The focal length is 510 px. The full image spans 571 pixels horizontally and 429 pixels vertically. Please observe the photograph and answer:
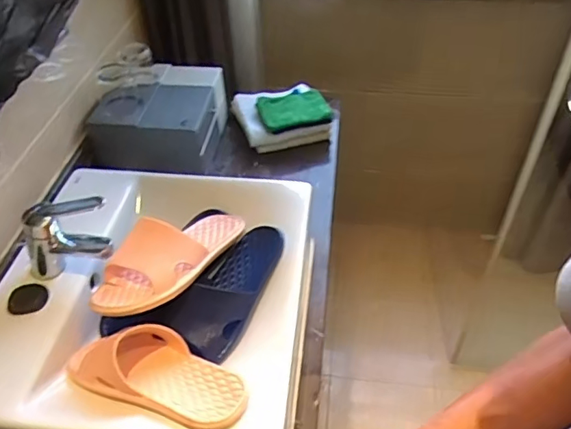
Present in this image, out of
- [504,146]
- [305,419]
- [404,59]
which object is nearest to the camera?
[305,419]

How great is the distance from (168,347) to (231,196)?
256mm

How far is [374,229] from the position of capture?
1.828 meters

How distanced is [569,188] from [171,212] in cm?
126.2

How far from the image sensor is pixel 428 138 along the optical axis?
5.018 ft

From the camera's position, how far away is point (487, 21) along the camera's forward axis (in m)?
1.152

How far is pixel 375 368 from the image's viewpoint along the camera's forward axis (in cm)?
213.0

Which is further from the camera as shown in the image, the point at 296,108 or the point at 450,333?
the point at 450,333

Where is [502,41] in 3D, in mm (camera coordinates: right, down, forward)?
(509, -406, 1202)

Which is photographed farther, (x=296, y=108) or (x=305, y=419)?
(x=296, y=108)

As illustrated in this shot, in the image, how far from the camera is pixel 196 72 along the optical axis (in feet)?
3.436

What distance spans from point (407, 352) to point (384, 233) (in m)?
0.594

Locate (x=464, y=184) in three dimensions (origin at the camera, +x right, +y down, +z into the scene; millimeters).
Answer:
(582, -99, 1664)

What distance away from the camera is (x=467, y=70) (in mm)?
1298

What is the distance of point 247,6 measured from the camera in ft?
3.895

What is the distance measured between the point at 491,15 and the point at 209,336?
0.945m

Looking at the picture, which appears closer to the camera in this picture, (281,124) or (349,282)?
(281,124)

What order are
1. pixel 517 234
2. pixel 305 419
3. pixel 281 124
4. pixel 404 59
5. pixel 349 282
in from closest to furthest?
pixel 305 419 < pixel 281 124 < pixel 404 59 < pixel 517 234 < pixel 349 282

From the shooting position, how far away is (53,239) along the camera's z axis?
0.690 metres

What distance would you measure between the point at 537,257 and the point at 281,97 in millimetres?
1201

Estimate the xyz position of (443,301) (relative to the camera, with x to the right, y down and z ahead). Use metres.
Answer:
(0.618, 0.339, 2.003)

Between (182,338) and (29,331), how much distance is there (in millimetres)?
198

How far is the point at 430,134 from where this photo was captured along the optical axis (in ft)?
4.988
